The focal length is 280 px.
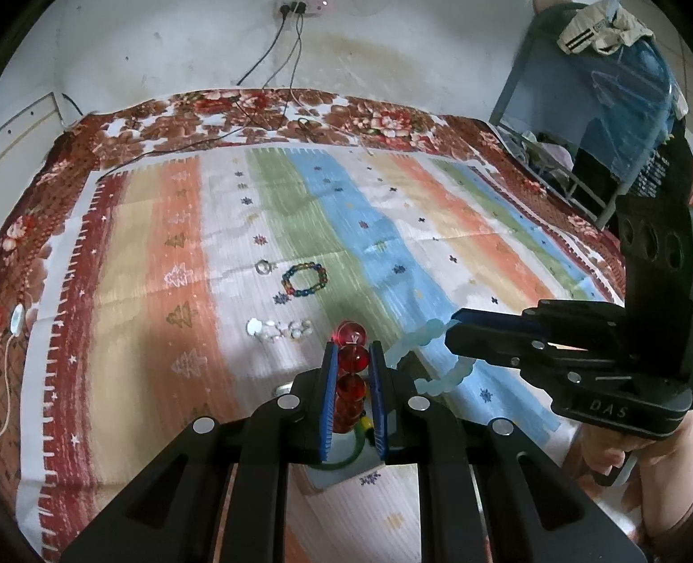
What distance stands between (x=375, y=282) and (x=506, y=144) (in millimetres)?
1262

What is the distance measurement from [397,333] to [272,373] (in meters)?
0.170

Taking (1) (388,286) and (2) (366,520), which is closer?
(2) (366,520)

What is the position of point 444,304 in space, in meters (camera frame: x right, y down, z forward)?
(0.151, 0.036, 0.405)

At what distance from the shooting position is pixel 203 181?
486 mm

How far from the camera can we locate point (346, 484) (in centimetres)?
21.0

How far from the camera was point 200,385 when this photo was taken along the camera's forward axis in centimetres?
24.0

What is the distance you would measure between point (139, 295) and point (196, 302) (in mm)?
90

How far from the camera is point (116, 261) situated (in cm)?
31.2

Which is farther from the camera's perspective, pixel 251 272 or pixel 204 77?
pixel 204 77

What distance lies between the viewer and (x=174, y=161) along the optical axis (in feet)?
1.693

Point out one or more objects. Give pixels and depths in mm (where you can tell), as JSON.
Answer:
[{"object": "striped cloth", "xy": [393, 222], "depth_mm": 526}, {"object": "small open box", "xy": [344, 474], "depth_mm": 217}, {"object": "multicoloured bead bracelet", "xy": [304, 280]}, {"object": "red bead bracelet", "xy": [350, 378]}, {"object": "small ring", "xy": [262, 266]}]

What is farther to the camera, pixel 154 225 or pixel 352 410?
pixel 154 225

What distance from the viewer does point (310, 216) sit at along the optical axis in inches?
18.94

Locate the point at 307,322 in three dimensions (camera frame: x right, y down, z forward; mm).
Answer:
(-48, 50, 328)

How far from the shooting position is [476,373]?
327 millimetres

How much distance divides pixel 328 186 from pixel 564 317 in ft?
1.711

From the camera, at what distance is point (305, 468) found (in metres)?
0.213
